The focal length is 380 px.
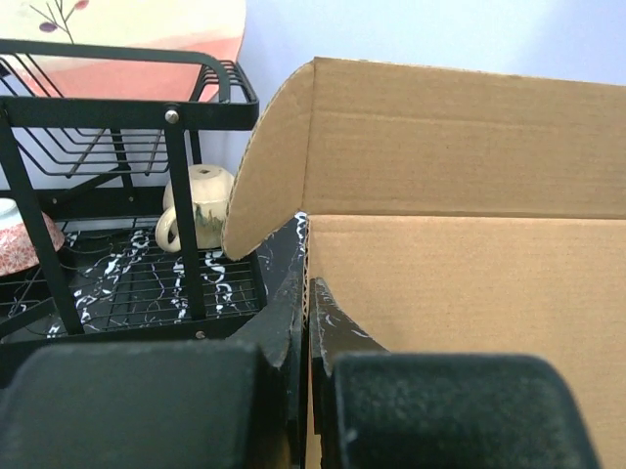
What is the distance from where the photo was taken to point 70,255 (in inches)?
19.34

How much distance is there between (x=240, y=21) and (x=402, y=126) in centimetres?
26.3

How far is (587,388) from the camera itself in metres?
0.183

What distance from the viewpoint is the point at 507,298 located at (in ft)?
0.562

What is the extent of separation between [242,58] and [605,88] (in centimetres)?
41.6

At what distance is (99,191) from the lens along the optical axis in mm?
510

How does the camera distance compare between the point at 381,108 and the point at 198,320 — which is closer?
the point at 381,108

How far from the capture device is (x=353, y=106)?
13.1 centimetres

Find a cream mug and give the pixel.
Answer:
(196,207)

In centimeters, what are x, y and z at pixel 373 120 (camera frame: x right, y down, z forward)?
(2.1, -4.2, 13.5)

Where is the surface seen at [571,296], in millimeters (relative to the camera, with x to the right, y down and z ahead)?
(121, 28, 178)

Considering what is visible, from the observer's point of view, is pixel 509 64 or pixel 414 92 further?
pixel 509 64

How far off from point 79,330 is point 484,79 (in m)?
0.327

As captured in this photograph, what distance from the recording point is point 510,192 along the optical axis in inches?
6.37

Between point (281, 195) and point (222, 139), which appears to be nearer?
point (281, 195)

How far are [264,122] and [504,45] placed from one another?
1.753ft

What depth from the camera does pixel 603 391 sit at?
0.185m

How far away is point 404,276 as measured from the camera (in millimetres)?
161
